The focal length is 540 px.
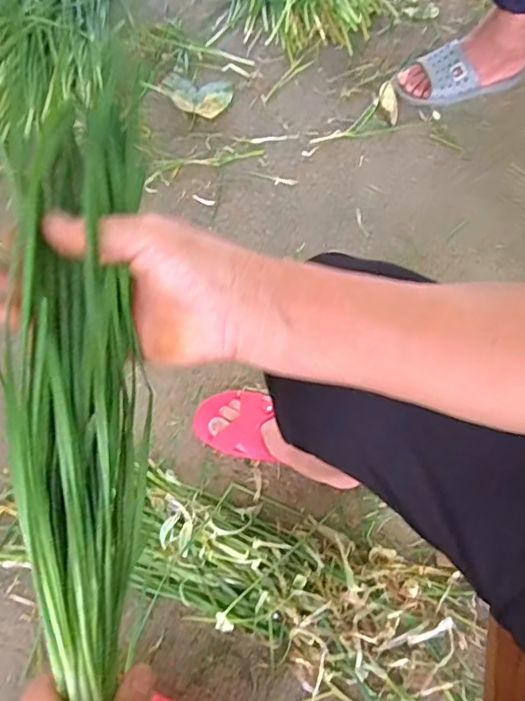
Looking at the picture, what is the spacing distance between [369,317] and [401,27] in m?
0.975

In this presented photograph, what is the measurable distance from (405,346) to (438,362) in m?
0.018

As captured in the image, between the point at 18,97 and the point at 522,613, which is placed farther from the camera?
the point at 18,97

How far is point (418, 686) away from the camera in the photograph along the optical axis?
0.613 meters

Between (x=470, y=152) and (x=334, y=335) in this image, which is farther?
(x=470, y=152)

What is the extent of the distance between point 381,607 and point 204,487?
275 mm

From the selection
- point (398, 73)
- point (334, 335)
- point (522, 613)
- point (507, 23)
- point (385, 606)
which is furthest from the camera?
point (398, 73)

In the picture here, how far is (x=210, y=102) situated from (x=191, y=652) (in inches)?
34.50

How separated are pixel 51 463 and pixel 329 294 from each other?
6.24 inches

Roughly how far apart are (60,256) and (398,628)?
1.934 feet

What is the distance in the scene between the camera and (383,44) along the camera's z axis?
1.008 meters

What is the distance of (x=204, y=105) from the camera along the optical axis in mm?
993

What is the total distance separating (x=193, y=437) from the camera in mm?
775

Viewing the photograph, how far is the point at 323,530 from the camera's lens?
0.697 metres

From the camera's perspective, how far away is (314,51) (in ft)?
3.345

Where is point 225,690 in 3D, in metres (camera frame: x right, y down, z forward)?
(-0.043, 0.403, 0.639)

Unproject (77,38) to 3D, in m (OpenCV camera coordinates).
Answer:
(-0.333, -0.566, 1.032)

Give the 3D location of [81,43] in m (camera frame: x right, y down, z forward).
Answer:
(-0.326, -0.557, 1.034)

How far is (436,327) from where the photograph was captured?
10.49 inches

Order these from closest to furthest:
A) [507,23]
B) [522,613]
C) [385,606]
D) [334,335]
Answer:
[334,335], [522,613], [385,606], [507,23]

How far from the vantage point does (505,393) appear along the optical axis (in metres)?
0.263

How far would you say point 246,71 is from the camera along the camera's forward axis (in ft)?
3.361
